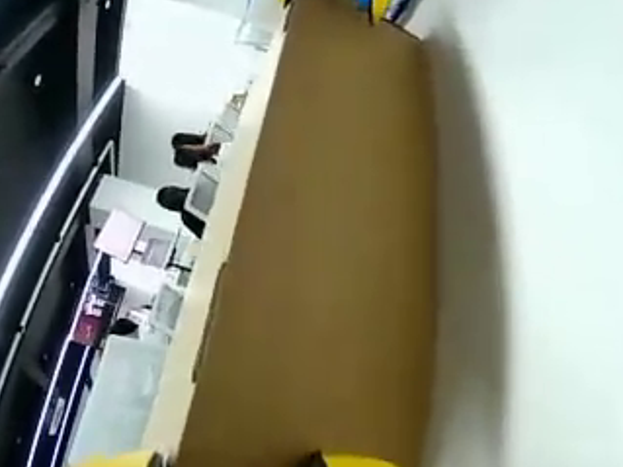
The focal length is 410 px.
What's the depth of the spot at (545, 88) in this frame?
14.7 cm
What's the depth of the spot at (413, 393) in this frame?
14.1 cm
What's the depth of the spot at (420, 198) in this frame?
18.4 cm
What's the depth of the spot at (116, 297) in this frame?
333.1 cm
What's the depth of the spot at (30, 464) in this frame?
405.9 cm
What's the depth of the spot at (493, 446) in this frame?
11.4 cm
